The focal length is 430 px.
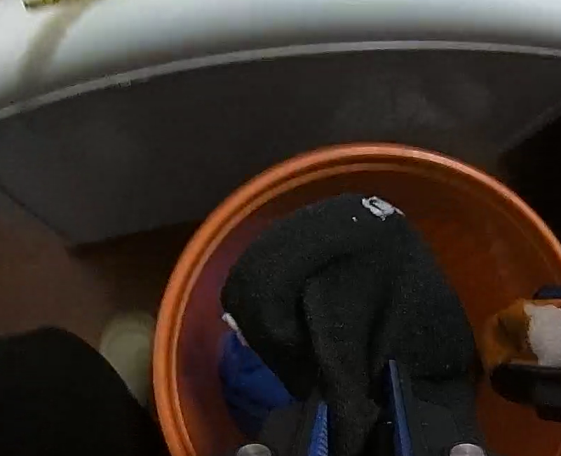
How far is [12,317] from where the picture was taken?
1.538 feet

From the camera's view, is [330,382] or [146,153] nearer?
[330,382]

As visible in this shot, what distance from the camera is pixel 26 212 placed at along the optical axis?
318mm

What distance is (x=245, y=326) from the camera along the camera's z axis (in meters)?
0.125

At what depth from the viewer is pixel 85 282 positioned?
48.7 centimetres

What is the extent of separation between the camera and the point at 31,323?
472 millimetres

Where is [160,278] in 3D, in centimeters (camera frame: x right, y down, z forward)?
(-14.2, 5.6, 49.2)

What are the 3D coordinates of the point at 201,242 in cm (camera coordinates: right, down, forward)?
(-3.8, 0.6, 20.5)

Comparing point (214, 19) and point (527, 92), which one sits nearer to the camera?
point (214, 19)

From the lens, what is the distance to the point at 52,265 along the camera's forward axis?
1.603ft

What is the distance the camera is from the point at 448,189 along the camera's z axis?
0.781 ft

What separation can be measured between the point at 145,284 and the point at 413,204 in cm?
34.1

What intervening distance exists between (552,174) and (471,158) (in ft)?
0.605

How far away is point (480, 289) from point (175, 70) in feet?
0.828

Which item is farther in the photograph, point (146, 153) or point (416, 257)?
point (146, 153)

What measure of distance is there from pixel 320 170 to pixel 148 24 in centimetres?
11.9

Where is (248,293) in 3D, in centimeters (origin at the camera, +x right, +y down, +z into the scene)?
(-0.9, 1.9, 12.4)

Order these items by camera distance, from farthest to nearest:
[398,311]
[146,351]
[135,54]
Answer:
1. [146,351]
2. [135,54]
3. [398,311]

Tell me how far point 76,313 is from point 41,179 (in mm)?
257

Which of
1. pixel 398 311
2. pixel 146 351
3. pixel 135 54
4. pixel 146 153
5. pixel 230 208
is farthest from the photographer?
pixel 146 351

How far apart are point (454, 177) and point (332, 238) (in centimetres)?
13.4

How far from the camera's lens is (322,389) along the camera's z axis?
0.104 m

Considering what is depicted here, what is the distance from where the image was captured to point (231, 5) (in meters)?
0.149
